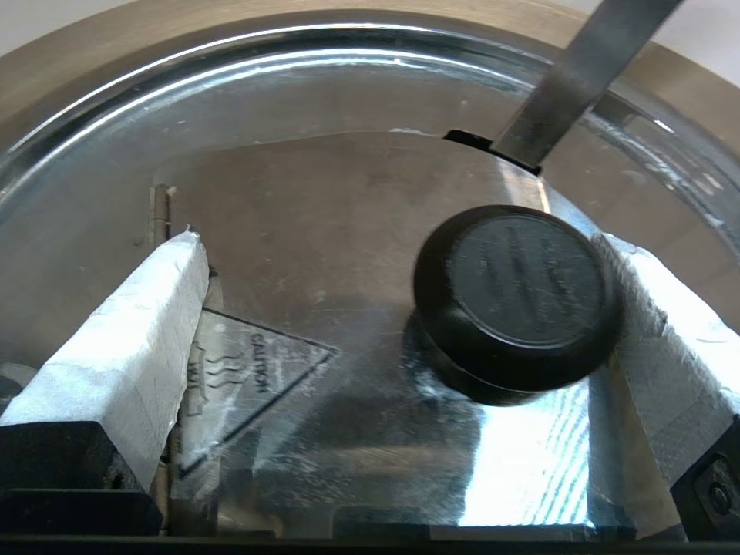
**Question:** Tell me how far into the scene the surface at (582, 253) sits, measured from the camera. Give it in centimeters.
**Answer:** Around 10.7 centimetres.

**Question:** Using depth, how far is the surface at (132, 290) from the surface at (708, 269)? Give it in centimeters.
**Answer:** Just about 14.5 centimetres.

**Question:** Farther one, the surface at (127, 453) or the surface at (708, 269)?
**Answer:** The surface at (708, 269) sits farther back.

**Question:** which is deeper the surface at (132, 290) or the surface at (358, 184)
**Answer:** I think the surface at (358, 184).

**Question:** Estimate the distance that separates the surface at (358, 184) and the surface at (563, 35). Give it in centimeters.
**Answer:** It comes to 9.0 centimetres.

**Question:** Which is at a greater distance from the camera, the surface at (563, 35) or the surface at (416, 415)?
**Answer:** My answer is the surface at (563, 35).

